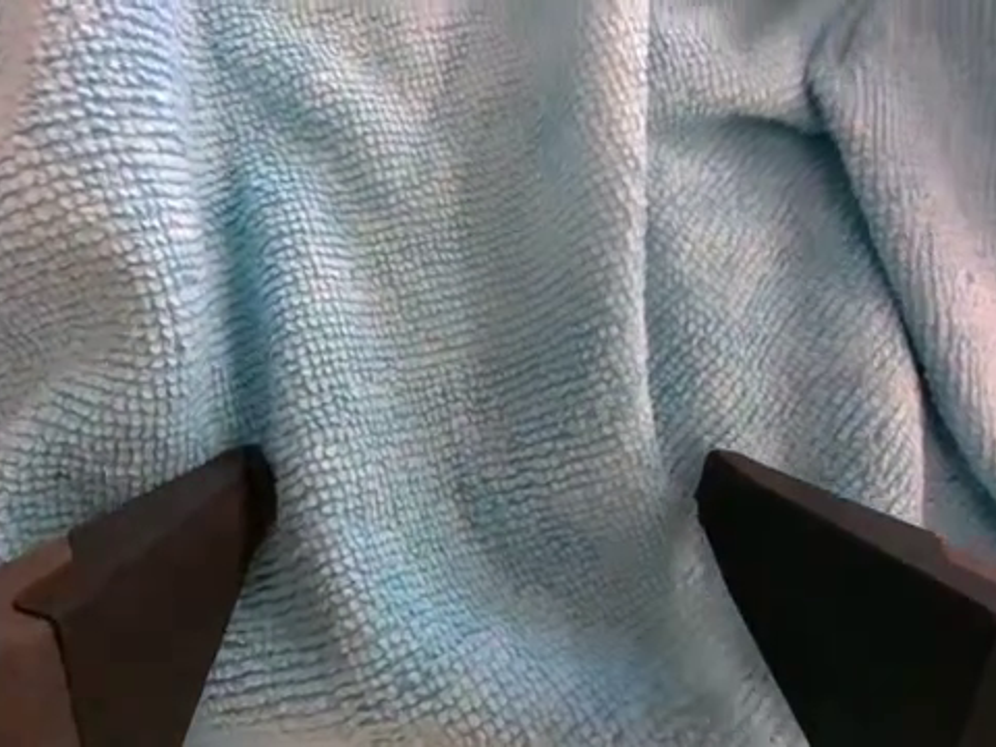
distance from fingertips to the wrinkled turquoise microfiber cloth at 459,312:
0.03 metres
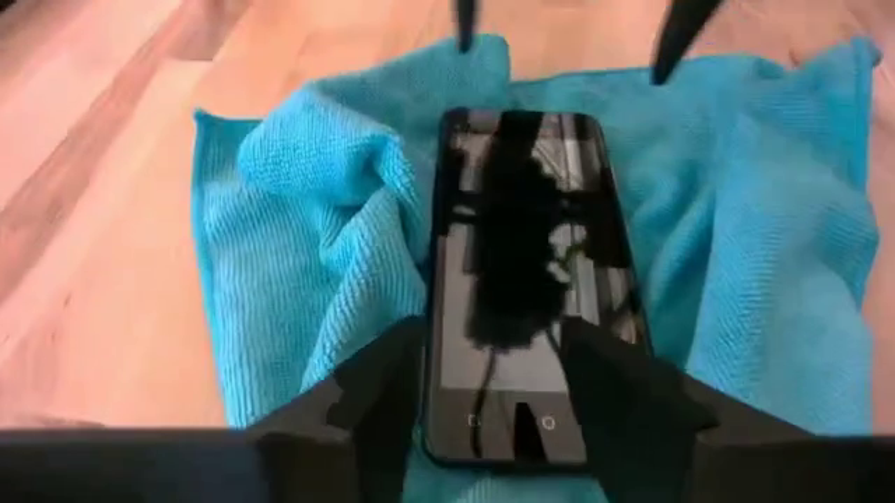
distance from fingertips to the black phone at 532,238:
0.07 metres
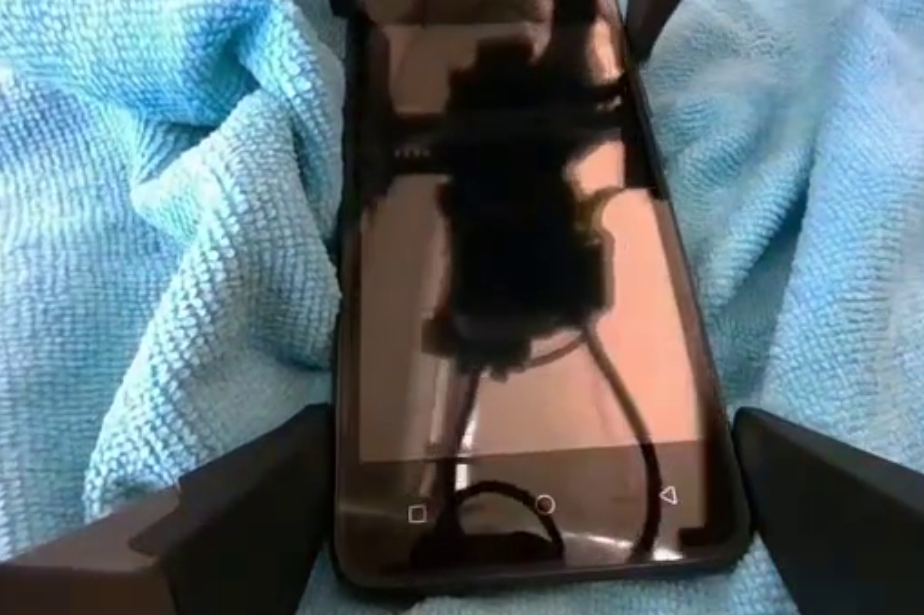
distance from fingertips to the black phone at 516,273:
0.03 metres
